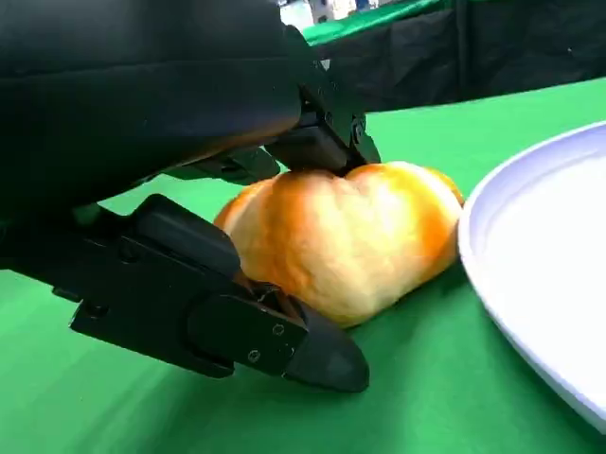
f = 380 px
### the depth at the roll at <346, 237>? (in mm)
116 millimeters

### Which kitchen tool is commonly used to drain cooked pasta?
A colander

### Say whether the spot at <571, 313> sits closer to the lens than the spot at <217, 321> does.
no

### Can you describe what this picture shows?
A black robotic gripper is holding a golden-brown piece of bread on a green surface, next to a white dish.

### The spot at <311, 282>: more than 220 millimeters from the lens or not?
no

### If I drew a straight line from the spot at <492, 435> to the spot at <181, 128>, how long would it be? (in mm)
94 millimeters

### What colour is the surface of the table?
The table surface is green.

